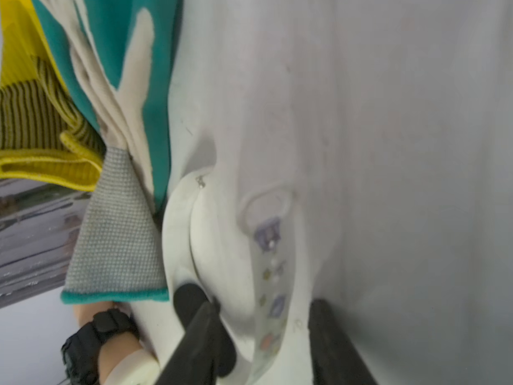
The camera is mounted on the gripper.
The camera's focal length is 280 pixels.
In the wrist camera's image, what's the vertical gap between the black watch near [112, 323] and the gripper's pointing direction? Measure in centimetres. 18.8 centimetres down.
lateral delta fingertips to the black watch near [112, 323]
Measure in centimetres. 15.8 centimetres left.
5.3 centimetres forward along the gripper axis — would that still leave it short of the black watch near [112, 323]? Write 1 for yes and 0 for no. 1
